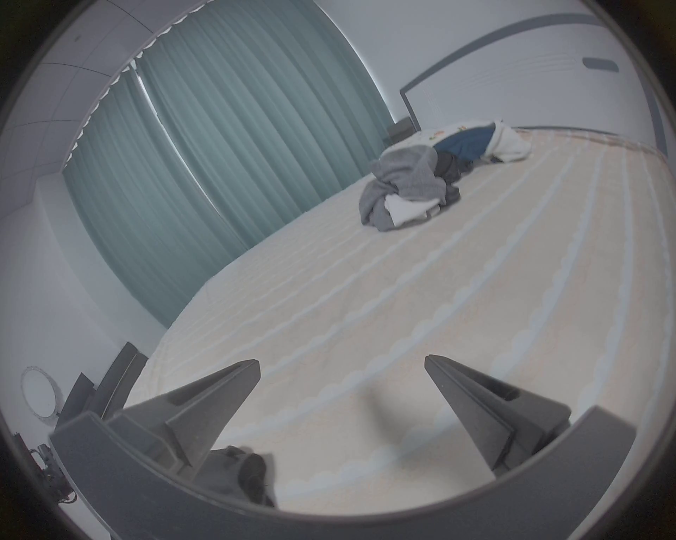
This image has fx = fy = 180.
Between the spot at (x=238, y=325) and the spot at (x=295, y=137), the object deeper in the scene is the spot at (x=295, y=137).
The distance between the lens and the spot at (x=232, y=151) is 115.5 centimeters.
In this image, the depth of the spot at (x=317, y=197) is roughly 146.7 centimeters.
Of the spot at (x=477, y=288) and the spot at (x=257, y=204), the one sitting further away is the spot at (x=257, y=204).
